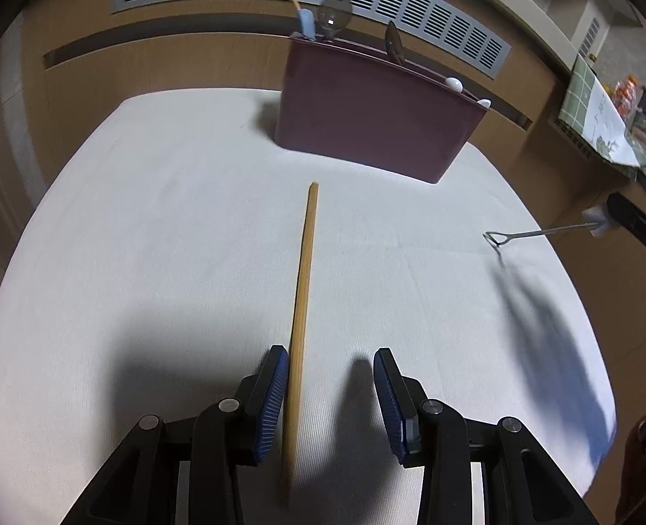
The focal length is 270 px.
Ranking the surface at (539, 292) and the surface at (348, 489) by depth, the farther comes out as the surface at (539, 292).
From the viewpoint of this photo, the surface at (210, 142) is 21.6 cm away.
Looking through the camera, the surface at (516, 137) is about 41.6 cm away.
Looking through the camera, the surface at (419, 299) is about 16.4 cm away.
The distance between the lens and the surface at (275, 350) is 11.1 cm.
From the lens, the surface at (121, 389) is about 8.9 cm away.
